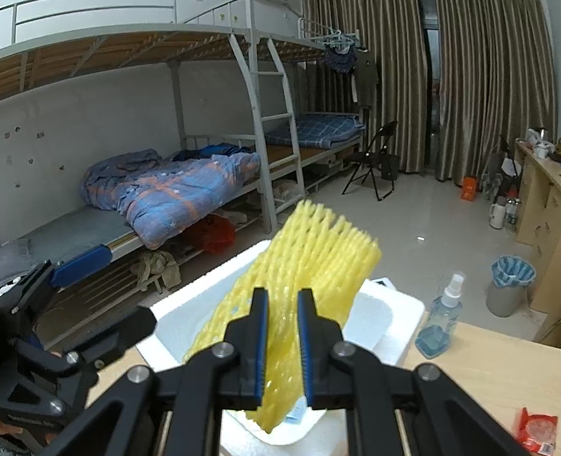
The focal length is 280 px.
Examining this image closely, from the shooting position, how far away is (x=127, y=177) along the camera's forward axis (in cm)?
156.2

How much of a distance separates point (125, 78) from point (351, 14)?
109.71 inches

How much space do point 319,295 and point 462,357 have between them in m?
0.32

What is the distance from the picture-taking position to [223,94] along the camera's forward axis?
257.3 centimetres

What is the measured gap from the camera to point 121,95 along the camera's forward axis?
1773 millimetres

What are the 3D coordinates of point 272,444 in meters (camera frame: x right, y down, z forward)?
(-0.004, 0.112, 0.112)

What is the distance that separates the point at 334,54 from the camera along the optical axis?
7.287ft

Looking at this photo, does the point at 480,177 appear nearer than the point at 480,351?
No

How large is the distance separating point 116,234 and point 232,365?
4.710 feet

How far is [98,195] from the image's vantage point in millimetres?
1551

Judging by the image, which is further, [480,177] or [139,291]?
[480,177]

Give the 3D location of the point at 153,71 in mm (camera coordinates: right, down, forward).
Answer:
(-1084, -1323, 1923)

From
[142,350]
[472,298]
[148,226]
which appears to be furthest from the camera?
[472,298]

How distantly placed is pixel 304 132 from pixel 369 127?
94.7cm

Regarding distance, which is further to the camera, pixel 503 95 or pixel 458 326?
pixel 503 95

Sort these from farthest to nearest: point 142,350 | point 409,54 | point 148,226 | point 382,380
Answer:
point 409,54, point 148,226, point 142,350, point 382,380

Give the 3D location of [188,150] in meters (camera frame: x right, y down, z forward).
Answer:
(-0.782, -0.656, 2.214)

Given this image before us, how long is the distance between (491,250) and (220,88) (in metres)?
2.85

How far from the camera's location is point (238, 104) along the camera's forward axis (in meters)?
2.76

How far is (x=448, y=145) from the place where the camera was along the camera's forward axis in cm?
274.7

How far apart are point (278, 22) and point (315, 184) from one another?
217.9 centimetres

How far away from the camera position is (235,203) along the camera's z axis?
2.34 metres

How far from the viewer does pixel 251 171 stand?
5.574 ft
